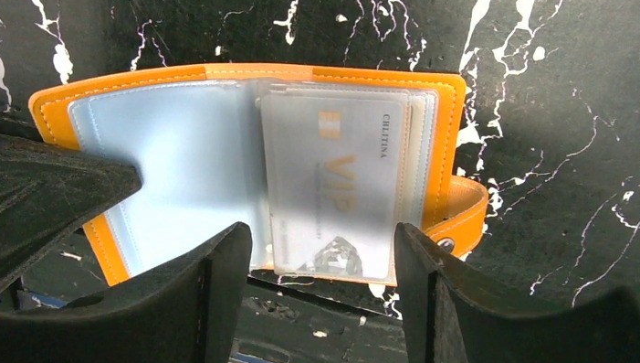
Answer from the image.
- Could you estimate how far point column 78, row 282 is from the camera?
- Point column 78, row 282 sits about 24.9cm away.
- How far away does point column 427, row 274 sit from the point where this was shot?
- That's 9.5cm.
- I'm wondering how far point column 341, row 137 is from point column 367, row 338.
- The distance is about 13.2cm.
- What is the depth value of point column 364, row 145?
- It's 15.3cm away.
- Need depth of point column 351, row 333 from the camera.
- Roughly 22.6cm.
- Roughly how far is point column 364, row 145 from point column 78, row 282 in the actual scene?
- Looks like 20.6cm.
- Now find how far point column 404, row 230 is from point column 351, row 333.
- roughly 11.9cm
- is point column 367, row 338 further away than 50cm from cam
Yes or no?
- no
